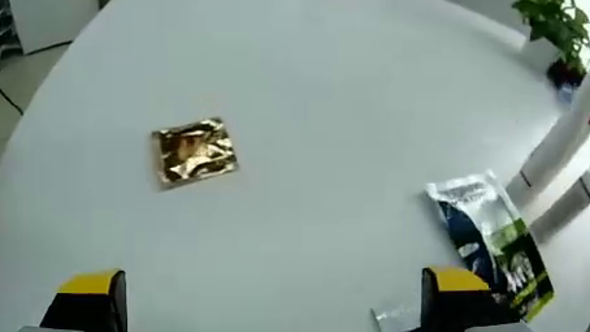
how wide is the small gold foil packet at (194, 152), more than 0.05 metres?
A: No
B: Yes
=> B
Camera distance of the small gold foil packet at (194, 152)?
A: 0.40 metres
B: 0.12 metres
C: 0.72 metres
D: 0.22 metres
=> D
